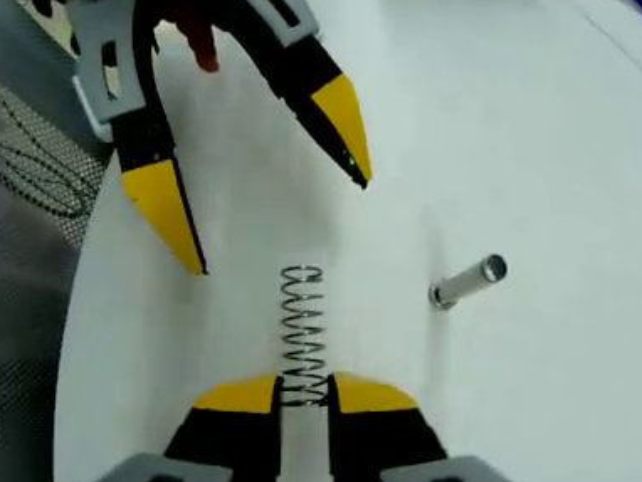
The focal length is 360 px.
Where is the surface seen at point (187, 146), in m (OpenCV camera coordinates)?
(-0.084, -0.058, 0.206)

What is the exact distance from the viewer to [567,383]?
17.0 cm

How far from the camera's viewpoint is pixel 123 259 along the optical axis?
180mm

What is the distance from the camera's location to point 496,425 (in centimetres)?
16.1

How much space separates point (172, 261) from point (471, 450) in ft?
0.64

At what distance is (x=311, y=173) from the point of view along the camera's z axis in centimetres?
20.5

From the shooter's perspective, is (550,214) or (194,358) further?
(550,214)

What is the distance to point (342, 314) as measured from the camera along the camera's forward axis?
17.9 centimetres

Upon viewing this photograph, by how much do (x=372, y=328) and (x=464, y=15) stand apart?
0.31m

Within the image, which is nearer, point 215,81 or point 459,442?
point 459,442

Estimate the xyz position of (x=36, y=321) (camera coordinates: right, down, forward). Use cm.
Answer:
(-20.3, 6.4, 19.0)

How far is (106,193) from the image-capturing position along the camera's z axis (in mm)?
192

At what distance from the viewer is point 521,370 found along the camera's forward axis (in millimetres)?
172

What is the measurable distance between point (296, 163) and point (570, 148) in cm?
22.2

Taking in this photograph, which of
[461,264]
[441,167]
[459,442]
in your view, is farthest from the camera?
[441,167]

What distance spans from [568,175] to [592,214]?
0.116 feet

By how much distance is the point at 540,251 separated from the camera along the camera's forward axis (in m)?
0.20

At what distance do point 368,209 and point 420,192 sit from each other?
35 mm

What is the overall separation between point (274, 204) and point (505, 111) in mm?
191

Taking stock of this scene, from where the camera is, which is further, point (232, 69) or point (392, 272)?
point (232, 69)

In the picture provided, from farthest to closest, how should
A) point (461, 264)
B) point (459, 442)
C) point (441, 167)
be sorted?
point (441, 167) > point (461, 264) > point (459, 442)

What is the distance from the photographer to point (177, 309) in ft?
0.57

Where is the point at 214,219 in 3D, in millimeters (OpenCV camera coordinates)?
(-60, -12, 192)
